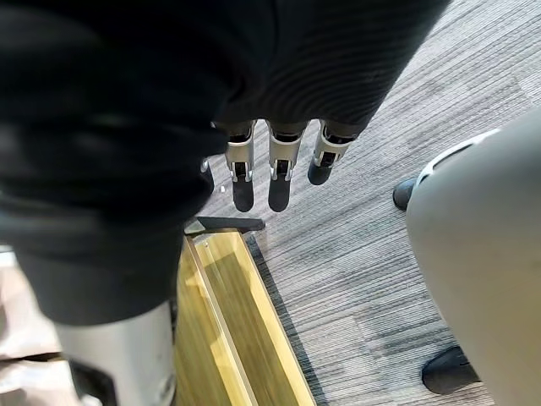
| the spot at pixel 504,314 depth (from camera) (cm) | 10.0 |
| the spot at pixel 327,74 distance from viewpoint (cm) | 6.5 |
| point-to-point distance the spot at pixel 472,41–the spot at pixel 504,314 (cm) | 56.8 |
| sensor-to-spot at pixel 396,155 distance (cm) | 50.5 |
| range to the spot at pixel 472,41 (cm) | 45.0 |
